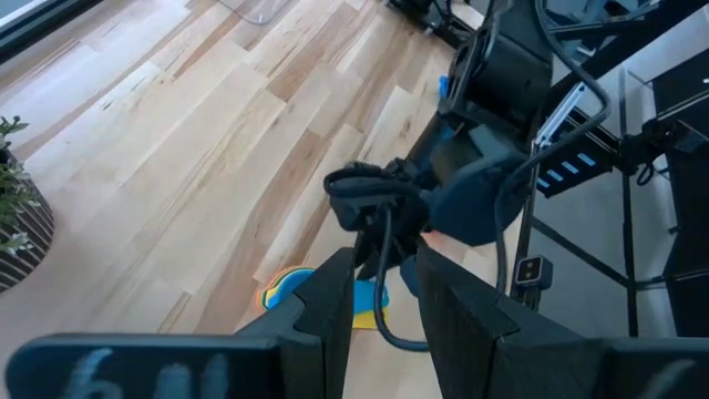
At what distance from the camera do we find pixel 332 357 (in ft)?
0.221

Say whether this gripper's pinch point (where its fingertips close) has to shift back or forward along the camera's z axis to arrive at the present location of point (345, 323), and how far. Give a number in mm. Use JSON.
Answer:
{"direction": "back", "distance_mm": 28}

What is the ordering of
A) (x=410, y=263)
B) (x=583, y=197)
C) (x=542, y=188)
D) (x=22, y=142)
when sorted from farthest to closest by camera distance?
(x=583, y=197), (x=542, y=188), (x=22, y=142), (x=410, y=263)

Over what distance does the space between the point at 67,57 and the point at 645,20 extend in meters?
0.867

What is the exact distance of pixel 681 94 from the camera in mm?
2806

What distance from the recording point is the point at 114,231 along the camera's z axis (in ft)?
1.255

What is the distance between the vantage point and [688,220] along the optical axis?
231.1 centimetres

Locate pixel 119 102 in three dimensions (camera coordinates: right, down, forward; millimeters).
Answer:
(-292, -122, 436)

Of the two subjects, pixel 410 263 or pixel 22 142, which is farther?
pixel 22 142

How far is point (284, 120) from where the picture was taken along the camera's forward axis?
523 millimetres

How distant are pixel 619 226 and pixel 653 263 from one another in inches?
11.99

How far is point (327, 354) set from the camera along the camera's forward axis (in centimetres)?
6.0

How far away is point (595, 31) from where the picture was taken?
2.108 ft

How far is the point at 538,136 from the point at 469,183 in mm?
613

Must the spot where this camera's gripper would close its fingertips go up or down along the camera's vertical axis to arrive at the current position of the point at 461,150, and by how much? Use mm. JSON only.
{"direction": "up", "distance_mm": 57}

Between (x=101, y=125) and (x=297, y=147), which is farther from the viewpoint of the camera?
(x=297, y=147)

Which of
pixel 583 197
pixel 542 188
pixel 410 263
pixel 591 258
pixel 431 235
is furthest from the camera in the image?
pixel 583 197

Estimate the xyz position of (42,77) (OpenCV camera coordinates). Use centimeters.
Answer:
(-36.5, -14.5, 41.2)

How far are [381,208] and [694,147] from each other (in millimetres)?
796

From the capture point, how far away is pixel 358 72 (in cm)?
62.3

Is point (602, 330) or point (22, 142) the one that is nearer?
point (22, 142)

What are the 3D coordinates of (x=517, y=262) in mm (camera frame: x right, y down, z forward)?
(270, 101, 599)

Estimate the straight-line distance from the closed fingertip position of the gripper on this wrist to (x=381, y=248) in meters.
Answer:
0.217

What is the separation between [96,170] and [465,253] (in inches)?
19.88

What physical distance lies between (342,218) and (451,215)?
4.07 inches

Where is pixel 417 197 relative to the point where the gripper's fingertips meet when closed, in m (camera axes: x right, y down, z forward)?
(0.044, -0.023, 0.212)

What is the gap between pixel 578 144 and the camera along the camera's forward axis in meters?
0.825
